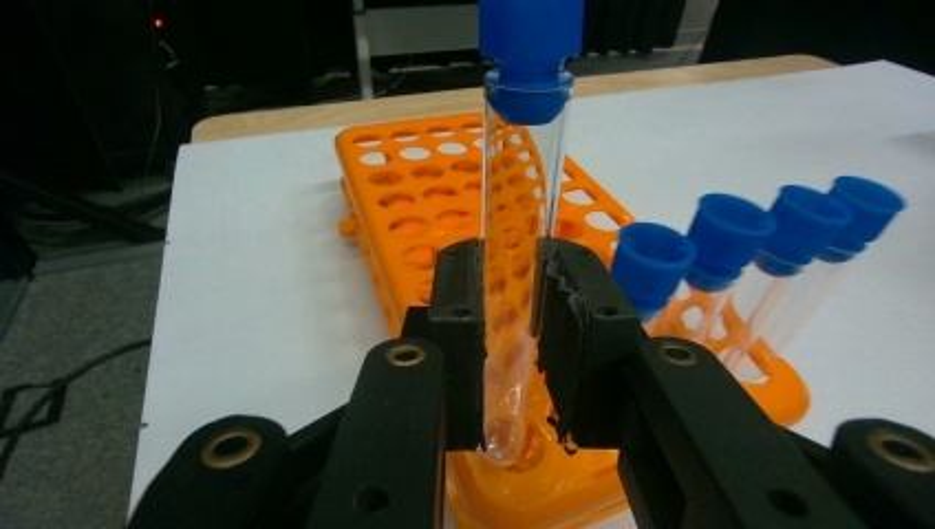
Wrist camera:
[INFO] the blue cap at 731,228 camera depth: 10.3 cm.
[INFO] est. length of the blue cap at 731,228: 2.2 cm.
